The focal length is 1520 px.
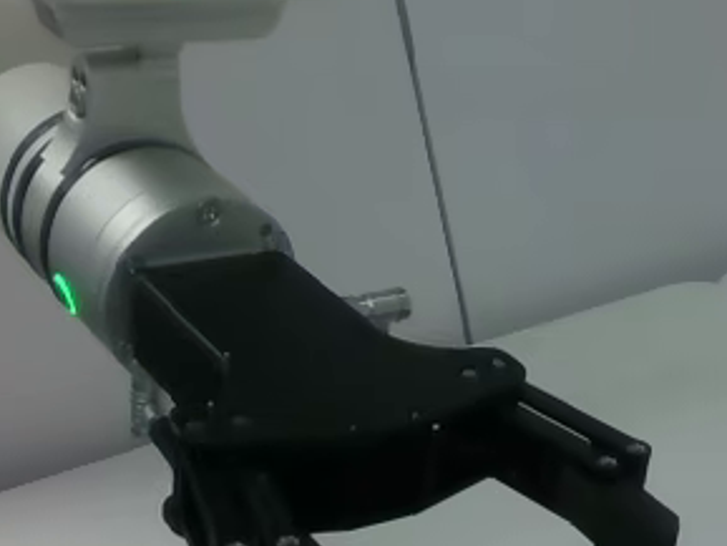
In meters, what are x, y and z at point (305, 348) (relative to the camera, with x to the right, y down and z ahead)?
(-0.016, 0.021, 0.426)

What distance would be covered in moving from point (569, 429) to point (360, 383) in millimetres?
59

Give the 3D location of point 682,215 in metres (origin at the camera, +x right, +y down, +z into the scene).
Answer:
(0.204, -0.037, 0.964)

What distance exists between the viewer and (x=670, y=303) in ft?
3.005

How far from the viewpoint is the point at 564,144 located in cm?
92.8

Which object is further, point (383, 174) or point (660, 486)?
point (383, 174)

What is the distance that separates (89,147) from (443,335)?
1.545 feet

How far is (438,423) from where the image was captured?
40.2 cm

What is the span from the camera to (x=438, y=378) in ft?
1.368

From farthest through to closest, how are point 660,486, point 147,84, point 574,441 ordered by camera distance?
1. point 660,486
2. point 147,84
3. point 574,441

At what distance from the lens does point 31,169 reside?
513 mm

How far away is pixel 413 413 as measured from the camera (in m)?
0.401

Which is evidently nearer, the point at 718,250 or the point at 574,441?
the point at 574,441

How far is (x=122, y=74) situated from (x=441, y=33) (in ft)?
1.375

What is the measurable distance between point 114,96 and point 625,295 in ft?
1.764

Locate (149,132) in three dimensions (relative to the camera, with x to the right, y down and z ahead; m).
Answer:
(-0.071, -0.047, 0.510)

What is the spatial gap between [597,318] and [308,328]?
20.14 inches

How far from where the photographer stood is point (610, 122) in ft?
3.059

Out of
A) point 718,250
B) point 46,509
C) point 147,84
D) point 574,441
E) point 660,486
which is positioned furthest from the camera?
point 718,250

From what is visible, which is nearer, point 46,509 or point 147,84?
point 147,84

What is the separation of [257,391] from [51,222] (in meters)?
0.129

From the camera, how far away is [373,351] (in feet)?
1.399

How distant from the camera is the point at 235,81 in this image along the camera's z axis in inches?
34.13
